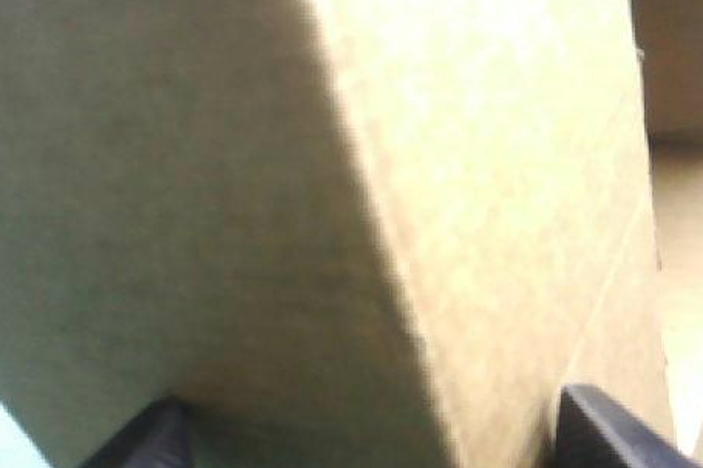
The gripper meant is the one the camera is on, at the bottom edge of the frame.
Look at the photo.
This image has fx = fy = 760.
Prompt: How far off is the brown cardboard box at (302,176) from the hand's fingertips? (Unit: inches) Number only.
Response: 2.2

